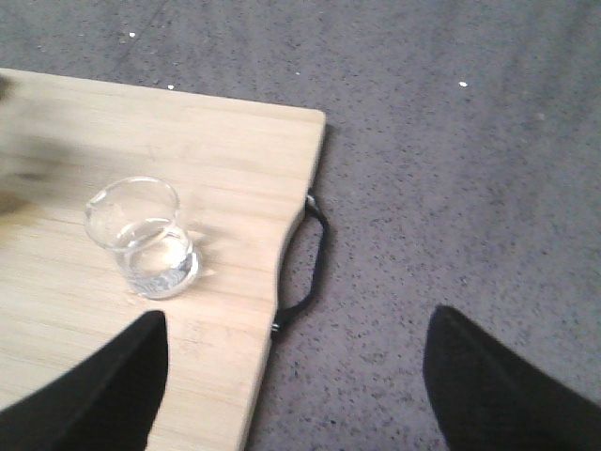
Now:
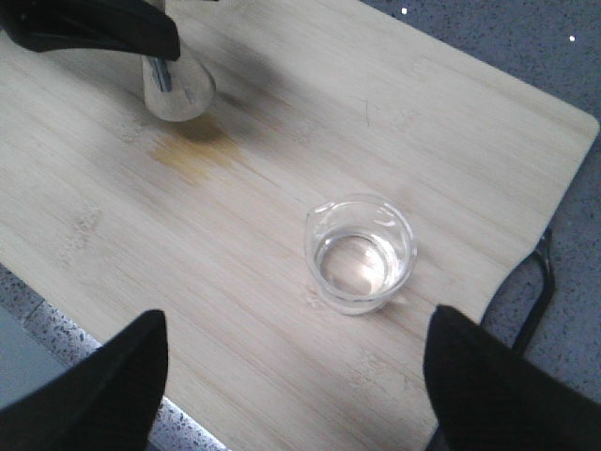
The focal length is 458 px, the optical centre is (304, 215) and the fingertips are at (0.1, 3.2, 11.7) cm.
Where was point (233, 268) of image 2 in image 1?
[53, 300]
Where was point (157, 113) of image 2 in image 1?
out of view
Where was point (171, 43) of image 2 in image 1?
out of view
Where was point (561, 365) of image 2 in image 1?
[355, 281]
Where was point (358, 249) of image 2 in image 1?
[161, 245]
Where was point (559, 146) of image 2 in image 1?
[300, 133]
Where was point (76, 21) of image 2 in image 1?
out of view
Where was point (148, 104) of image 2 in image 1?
out of view
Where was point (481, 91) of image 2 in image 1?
[236, 116]
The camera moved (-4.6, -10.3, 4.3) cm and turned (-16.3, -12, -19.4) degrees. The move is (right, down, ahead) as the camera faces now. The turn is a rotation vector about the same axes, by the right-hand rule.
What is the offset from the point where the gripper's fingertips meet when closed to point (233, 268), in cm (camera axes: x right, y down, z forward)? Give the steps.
Same point in image 1: (53, 300)
Lens distortion: small
Corrected for the turn = (53, 300) rotated by (16.3, 12, 19.4) degrees = (172, 103)
Disparity in y = 103 - 268 = -165 px
Pixels from centre = 103 - 215 = -112 px
Depth = (focal length · move down - pixels from centre · move ahead) / disparity = (458 · (-10.3) - (-112) · 4.3) / (-165) = (-4717.4 - (-481.6)) / (-165) = -4235.8 / (-165) = 25.7 cm
Right of the camera = (x - centre x) · depth / focal length = (233 - 304) · 25.7 / 458 = -4.0 cm
Down from the camera = (y - centre y) · depth / focal length = (268 - 215) · 25.7 / 458 = 3.0 cm
From the fingertips = (right, down, depth) - fingertips = (-4.0, 3.0, 25.7) - (0.1, 3.2, 11.7) = (-4.1, -0.2, 14.0) cm
Would closing now pinch that exact spot? no
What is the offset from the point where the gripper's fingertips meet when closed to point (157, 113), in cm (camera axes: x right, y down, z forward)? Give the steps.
Same point in image 1: out of view, so can't triangulate
Depth by eye ≈ 26.2 cm
Right of the camera = (x - centre x) · depth / focal length = (157 - 304) · 26.2 / 458 = -8.4 cm
Down from the camera = (y - centre y) · depth / focal length = (113 - 215) · 26.2 / 458 = -5.8 cm
From the fingertips = (right, down, depth) - fingertips = (-8.4, -5.8, 26.2) - (0.1, 3.2, 11.7) = (-8.5, -9.0, 14.5) cm
Would closing now pinch that exact spot? no
